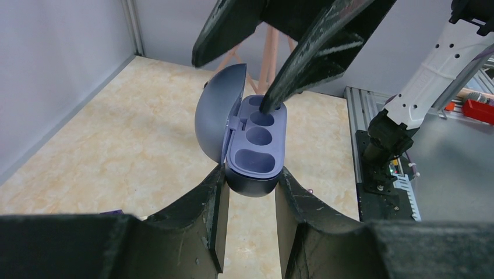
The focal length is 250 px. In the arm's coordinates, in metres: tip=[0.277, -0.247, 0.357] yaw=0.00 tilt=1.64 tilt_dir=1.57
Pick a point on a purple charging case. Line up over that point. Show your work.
Purple charging case: at (240, 133)
Going straight down, the gripper lands at: (251, 172)
Gap right in the picture ≈ -0.007 m
Gap up in the picture ≈ -0.004 m
Picture right, in the arm's axes = (cos(yaw), sin(yaw)) = (cos(0.00), sin(0.00)) = (1.000, 0.000)
Picture up, in the arm's axes = (-sin(yaw), cos(yaw)) = (0.000, 1.000)
Move = gap right · picture right + gap up · picture up = -0.007 · (1.000, 0.000) + (-0.004) · (0.000, 1.000) = (-0.007, -0.004) m
Target = tip + move = (0.277, -0.247) + (-0.007, -0.004) = (0.270, -0.251) m
Length of the move = √((-0.007)² + (-0.004)²) = 0.008 m
Lined up before moving (within 0.02 m)? 0.008 < 0.02, so yes
